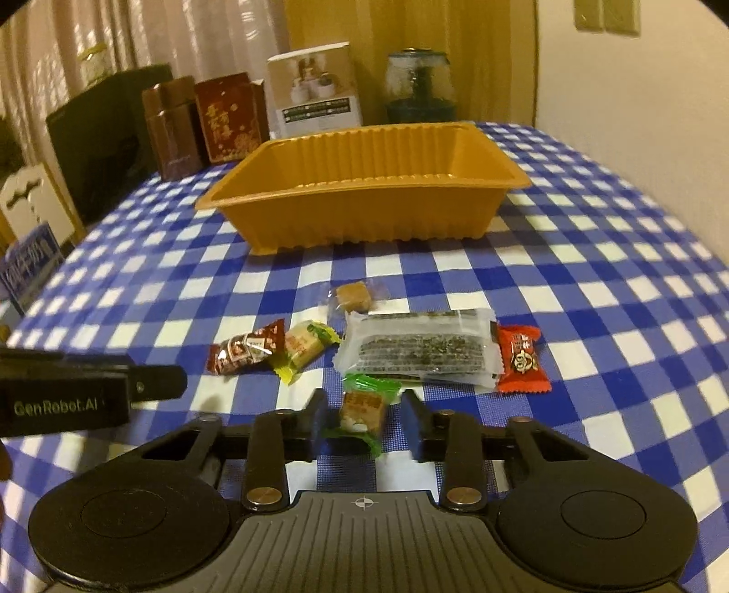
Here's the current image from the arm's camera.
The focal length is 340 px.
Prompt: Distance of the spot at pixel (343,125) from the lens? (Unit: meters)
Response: 0.50

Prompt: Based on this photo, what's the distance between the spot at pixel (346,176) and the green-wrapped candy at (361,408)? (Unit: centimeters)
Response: 34

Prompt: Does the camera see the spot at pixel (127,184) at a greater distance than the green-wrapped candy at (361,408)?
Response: yep

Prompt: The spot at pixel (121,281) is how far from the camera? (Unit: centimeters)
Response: 30

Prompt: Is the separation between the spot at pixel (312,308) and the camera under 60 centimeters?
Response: yep

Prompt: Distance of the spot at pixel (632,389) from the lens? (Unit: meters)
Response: 0.16

